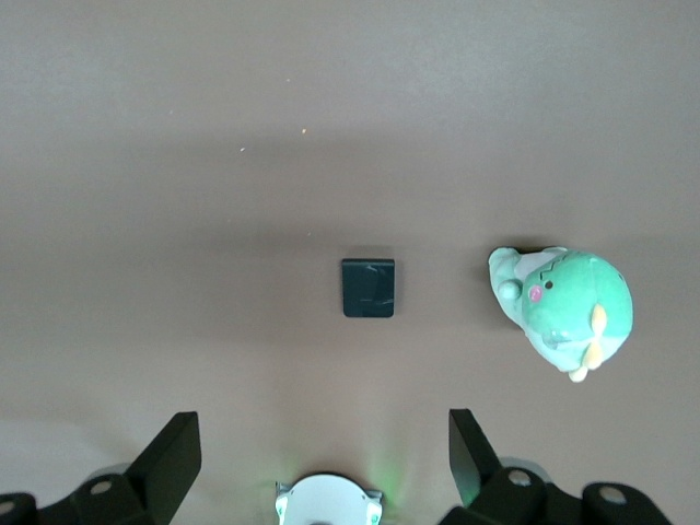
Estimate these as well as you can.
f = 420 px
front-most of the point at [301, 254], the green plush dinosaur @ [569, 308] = green plush dinosaur @ [569, 308]
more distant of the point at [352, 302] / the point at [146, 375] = point at [146, 375]
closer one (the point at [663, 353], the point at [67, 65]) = point at [67, 65]
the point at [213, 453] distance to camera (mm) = 731
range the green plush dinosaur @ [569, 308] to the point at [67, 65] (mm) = 638
